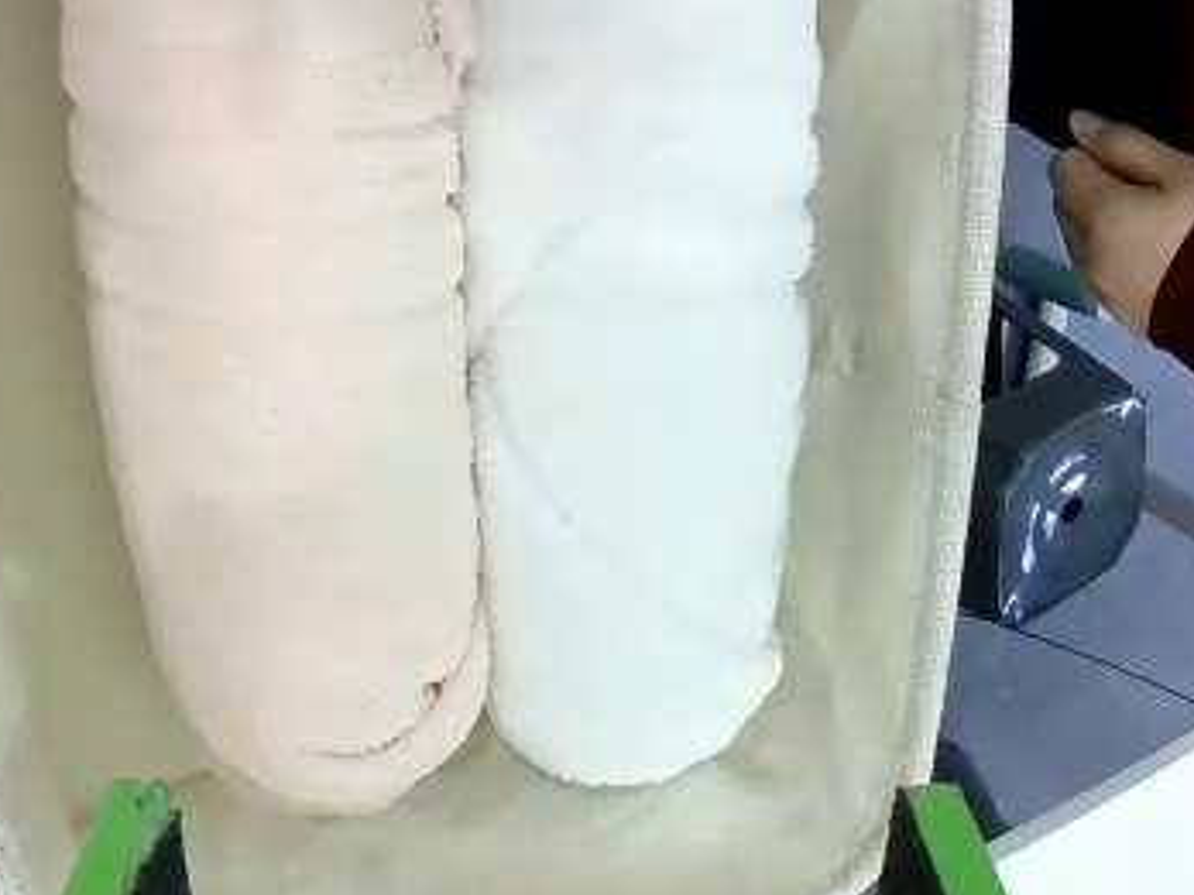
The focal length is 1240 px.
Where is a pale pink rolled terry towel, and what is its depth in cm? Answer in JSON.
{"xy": [272, 324], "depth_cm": 22.0}
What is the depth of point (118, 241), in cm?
21.9
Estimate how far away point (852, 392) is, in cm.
29.8
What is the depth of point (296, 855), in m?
0.325
